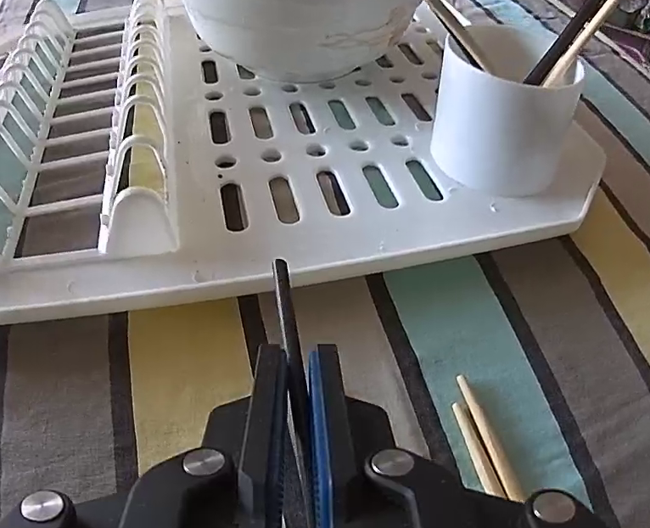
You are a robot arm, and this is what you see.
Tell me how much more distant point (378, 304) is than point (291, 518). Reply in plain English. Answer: 5.5 cm behind.
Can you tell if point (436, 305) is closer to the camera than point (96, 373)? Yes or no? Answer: no
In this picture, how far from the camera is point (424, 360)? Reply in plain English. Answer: 19.2 cm.
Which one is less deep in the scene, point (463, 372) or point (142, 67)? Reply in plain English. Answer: Point (463, 372) is nearer the lens.
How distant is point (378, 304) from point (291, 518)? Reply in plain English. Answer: Somewhere around 9.0 cm.
